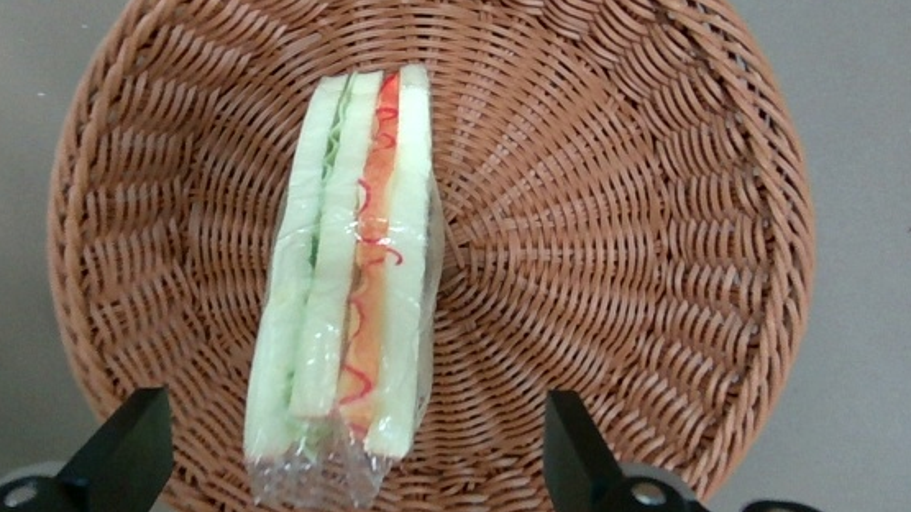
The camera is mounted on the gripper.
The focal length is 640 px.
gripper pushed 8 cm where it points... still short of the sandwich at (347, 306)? no
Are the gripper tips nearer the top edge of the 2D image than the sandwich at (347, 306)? no
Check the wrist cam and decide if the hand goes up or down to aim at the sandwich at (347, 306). up
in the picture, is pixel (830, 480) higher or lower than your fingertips lower
